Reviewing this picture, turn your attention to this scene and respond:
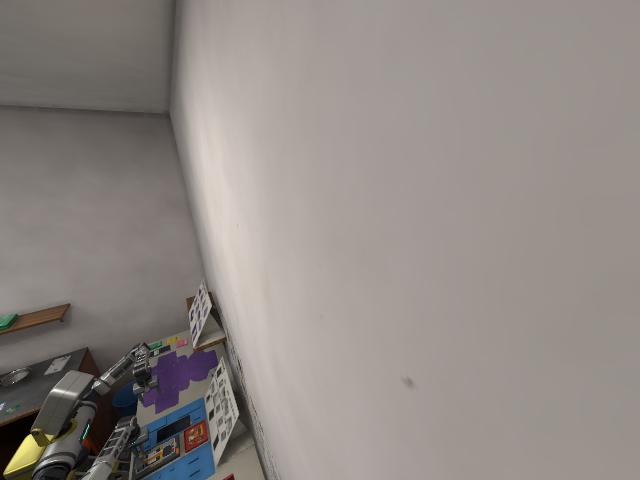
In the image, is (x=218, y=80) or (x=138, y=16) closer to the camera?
(x=218, y=80)

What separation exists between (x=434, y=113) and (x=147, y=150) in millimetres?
2387

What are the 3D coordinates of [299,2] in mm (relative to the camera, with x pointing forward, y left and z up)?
(159, 14, 163)

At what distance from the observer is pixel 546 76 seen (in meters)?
0.07

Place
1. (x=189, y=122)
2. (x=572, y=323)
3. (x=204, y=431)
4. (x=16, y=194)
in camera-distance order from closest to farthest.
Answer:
(x=572, y=323) < (x=189, y=122) < (x=204, y=431) < (x=16, y=194)

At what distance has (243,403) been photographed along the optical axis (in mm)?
1504

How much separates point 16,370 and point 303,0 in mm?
2974

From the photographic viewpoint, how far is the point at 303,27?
161 millimetres

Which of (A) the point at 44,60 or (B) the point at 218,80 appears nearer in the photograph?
(B) the point at 218,80

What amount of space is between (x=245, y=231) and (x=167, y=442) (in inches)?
59.20

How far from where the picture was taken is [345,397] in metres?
0.22

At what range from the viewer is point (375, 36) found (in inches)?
4.47

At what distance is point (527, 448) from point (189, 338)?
2.37 meters

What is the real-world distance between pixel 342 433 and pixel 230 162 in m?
0.44

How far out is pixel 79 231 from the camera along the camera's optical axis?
1788 millimetres

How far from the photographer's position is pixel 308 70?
0.544 feet

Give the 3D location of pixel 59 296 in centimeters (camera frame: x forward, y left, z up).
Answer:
(182.8, 206.4, -44.8)

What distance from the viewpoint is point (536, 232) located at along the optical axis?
0.08 m

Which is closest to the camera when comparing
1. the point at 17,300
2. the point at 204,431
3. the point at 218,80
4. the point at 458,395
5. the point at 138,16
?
the point at 458,395

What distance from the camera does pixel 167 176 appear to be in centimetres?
198.9

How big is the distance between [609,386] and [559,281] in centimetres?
3.3

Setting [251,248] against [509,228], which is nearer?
[509,228]

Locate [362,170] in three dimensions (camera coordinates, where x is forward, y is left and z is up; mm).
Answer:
(140, -26, 42)
